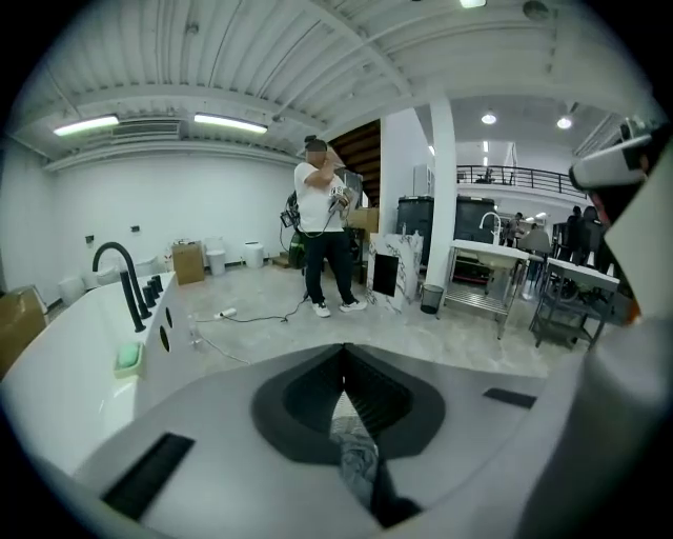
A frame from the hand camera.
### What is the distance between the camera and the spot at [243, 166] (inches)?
I'd say 113 in.

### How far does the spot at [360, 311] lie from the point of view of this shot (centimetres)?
Close to 164 cm.

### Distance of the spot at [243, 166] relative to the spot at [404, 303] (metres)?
It's about 4.07 m.

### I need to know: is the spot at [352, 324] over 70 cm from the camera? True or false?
True.

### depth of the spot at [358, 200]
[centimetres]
301 cm from the camera.

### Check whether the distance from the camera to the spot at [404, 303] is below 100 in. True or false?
True.

